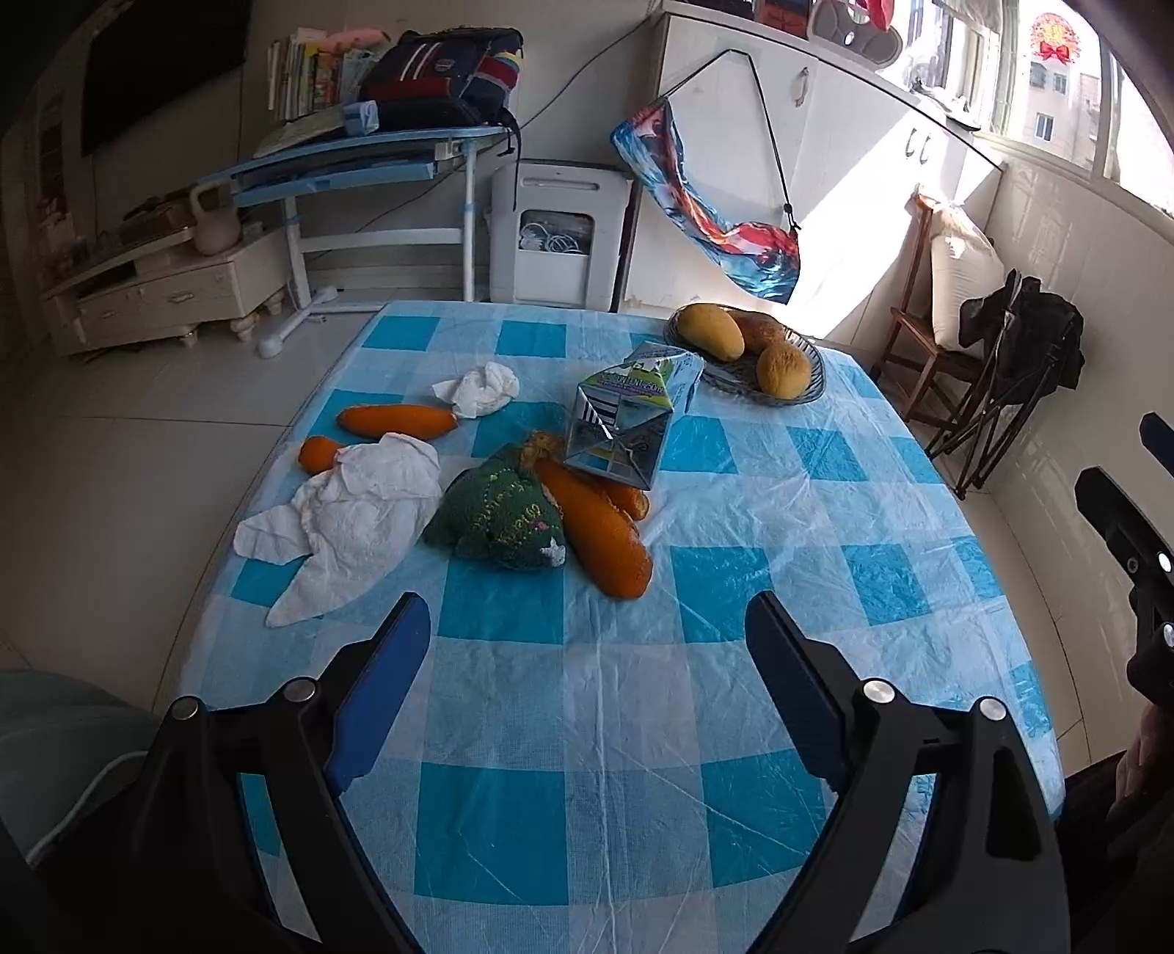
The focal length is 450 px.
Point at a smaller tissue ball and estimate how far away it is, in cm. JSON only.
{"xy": [485, 387], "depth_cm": 28.4}
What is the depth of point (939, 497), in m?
0.278
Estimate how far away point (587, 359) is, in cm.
34.4
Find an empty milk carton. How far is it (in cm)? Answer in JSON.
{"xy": [626, 426], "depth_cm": 20.2}
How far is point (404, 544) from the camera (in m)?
0.201
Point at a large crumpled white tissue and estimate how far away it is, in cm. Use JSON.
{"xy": [354, 514], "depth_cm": 19.8}
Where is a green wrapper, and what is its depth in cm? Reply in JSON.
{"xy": [502, 518], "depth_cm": 19.9}
